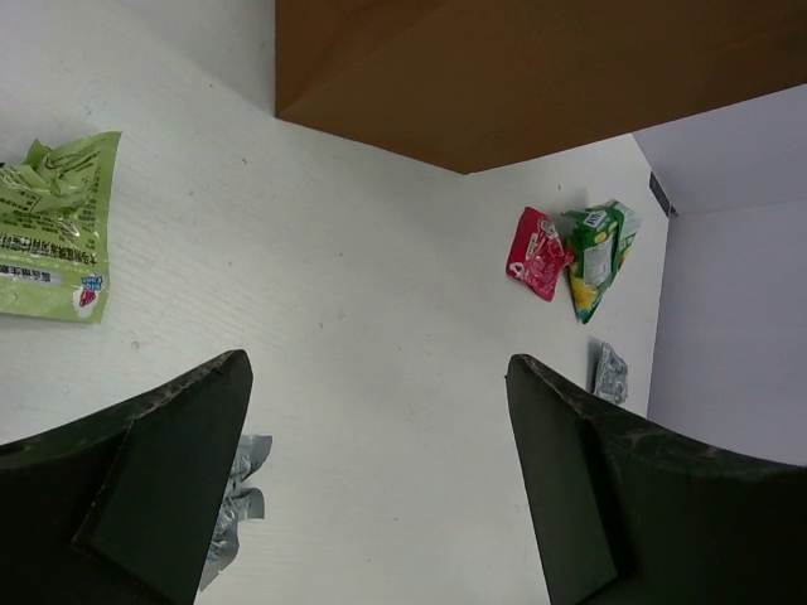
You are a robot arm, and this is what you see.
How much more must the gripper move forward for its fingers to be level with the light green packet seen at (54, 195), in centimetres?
Approx. 9.4 centimetres.
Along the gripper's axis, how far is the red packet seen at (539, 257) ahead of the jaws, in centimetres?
Approx. 30.4 centimetres.
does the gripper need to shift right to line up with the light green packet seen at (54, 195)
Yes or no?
No.
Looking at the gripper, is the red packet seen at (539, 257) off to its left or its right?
Right.
